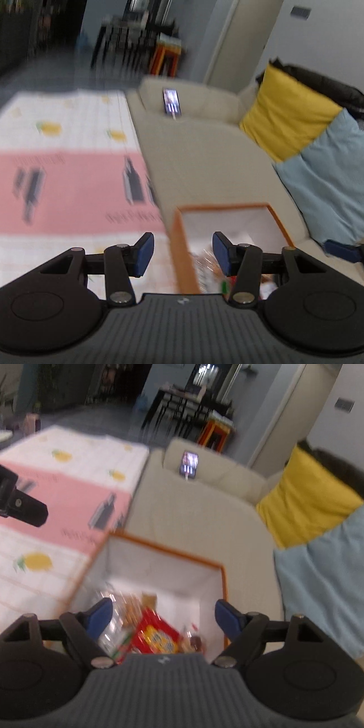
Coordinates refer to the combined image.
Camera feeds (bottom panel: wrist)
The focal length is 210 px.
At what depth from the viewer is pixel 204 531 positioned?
2.087 ft

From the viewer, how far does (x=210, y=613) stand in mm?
350

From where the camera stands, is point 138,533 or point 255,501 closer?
point 138,533

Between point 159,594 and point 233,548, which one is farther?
point 233,548

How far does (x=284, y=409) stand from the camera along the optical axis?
1855mm

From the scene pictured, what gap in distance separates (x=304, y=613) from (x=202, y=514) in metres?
0.448

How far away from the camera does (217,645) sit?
0.271 m

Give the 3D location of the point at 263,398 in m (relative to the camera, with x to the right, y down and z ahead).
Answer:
(0.964, -1.683, 1.835)

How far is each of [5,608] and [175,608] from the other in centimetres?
32.7

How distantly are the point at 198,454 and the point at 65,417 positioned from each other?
2.526 m

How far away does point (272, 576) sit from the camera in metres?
0.606

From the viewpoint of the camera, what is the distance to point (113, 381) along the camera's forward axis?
3.837 metres

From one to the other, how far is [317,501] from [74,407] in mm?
3958

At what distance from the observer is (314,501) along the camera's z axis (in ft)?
2.172

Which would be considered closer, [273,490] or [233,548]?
[233,548]

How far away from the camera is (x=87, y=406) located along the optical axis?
312.3cm

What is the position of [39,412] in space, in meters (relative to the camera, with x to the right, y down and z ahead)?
(-2.012, -1.981, 2.060)
